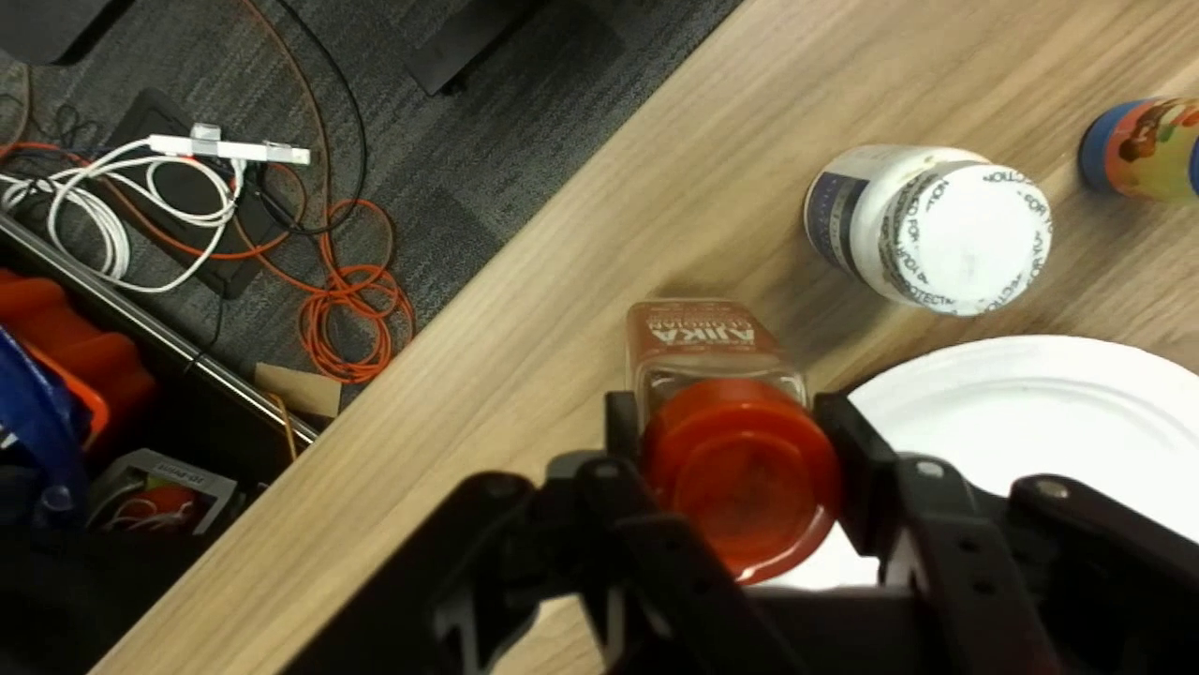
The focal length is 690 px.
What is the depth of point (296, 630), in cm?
32.0
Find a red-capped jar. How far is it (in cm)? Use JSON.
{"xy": [738, 462], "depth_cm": 14.5}
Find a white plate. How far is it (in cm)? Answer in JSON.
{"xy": [1030, 404], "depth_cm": 27.4}
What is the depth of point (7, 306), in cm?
115.9
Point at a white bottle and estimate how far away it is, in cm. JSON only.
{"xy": [925, 218], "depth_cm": 17.6}
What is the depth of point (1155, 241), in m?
0.26
